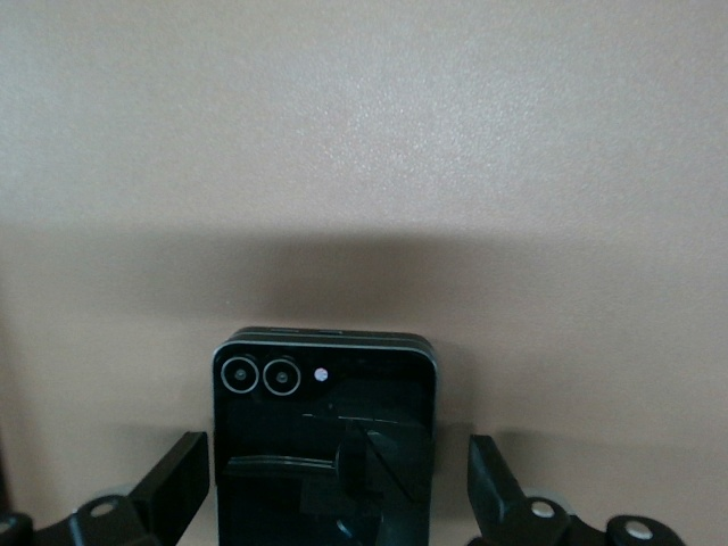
**Question:** How far must I translate sideways so my jaws align with the flip phone located at (323, 438)?
**Answer:** left: 0.3 cm

**Question:** Camera frame question: should the TCP go up or down to point at the flip phone located at (323, 438)?
**Answer:** up

